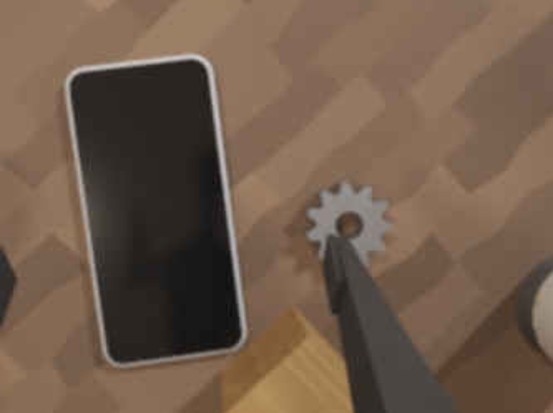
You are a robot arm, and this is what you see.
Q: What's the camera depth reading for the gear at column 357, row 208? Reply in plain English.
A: The camera is 26.1 cm from the gear at column 357, row 208.
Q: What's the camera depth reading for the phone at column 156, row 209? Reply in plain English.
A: The camera is 25.3 cm from the phone at column 156, row 209.
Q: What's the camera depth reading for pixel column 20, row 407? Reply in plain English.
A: The camera is 26.0 cm from pixel column 20, row 407.
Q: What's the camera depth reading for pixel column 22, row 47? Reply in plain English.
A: The camera is 24.9 cm from pixel column 22, row 47.
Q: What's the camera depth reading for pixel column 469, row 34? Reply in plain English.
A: The camera is 27.4 cm from pixel column 469, row 34.
